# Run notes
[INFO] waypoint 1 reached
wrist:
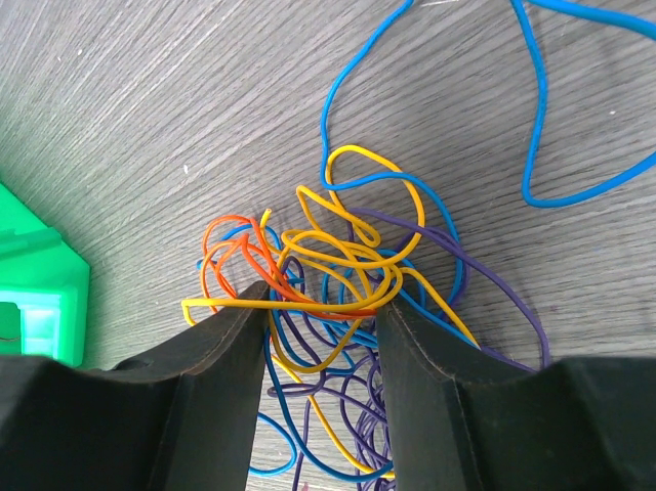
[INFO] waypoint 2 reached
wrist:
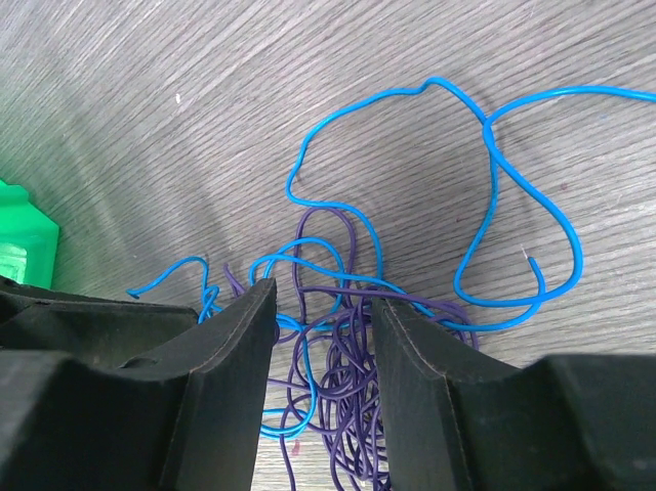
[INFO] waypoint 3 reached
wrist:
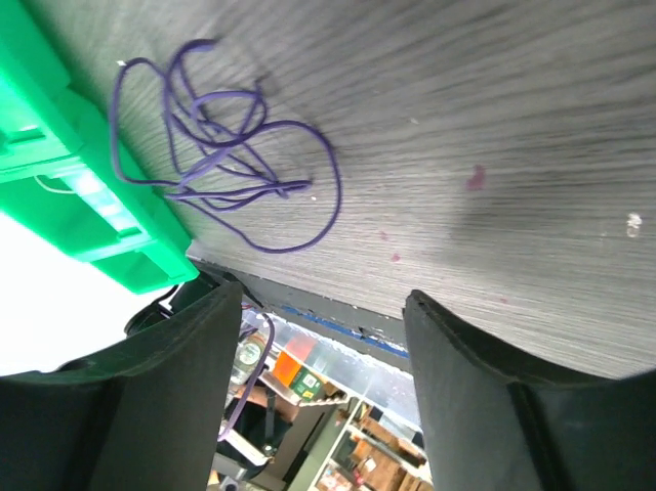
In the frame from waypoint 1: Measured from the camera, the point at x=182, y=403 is 0.061 m away.
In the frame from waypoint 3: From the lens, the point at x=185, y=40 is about 0.124 m away.
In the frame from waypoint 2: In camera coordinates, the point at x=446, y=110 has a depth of 0.133 m.
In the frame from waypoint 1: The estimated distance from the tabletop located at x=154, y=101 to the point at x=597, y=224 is 0.185 m.
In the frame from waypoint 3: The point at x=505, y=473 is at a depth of 0.070 m.
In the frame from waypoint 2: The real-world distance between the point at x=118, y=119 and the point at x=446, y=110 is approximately 0.164 m.
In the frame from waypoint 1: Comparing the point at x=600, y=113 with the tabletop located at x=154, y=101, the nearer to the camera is the point at x=600, y=113.
